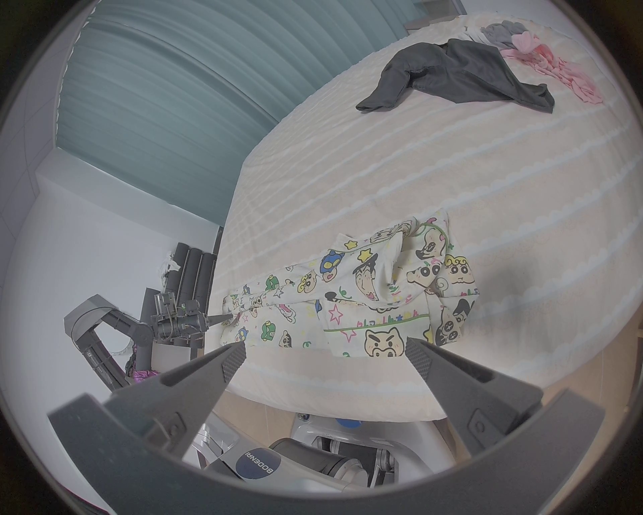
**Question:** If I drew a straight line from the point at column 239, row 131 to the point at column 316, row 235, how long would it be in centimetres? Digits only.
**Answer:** 159.9

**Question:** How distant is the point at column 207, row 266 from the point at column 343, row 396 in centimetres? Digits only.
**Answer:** 233.7

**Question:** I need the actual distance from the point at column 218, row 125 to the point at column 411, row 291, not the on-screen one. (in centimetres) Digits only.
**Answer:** 187.6

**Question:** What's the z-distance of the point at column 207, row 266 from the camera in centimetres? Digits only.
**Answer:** 200.0

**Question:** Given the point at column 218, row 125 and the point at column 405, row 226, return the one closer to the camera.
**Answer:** point at column 405, row 226

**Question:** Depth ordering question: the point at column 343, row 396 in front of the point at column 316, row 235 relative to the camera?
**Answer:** Yes

